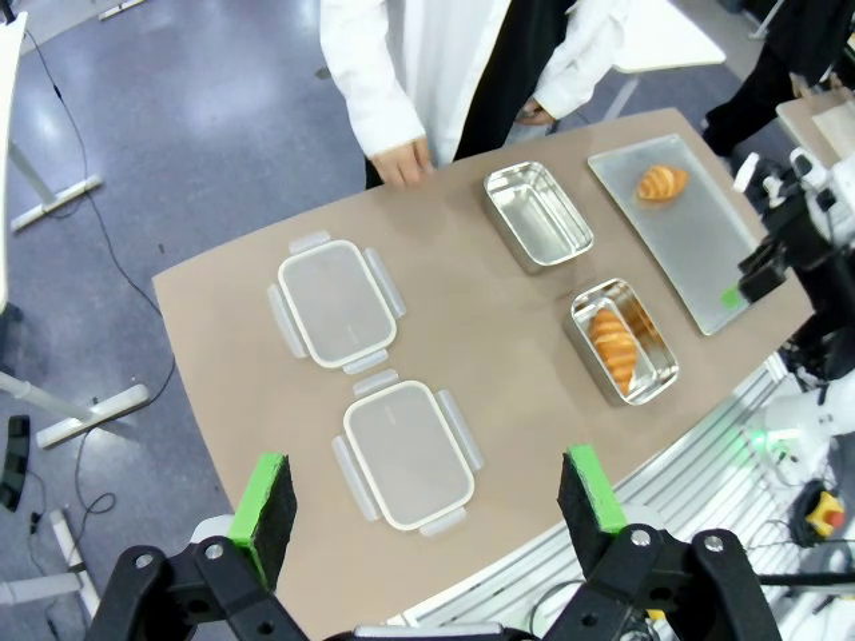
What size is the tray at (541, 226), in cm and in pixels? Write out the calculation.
Real size ≈ 18.4 cm
Edges: (504, 170), (564, 261)
Apparent size = √((564 − 504)² + (261 − 170)²) = 109 px
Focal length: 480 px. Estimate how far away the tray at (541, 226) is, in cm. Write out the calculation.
Depth = focal length × real size ÷ apparent size = 480 × 18.4 ÷ 109 = 81.0 cm
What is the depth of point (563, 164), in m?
0.87
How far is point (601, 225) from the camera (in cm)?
82.7
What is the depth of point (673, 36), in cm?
116.0
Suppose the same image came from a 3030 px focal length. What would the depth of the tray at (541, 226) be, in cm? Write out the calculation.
Depth = focal length × real size ÷ apparent size = 3030 × 18.4 ÷ 109 = 511.5 cm
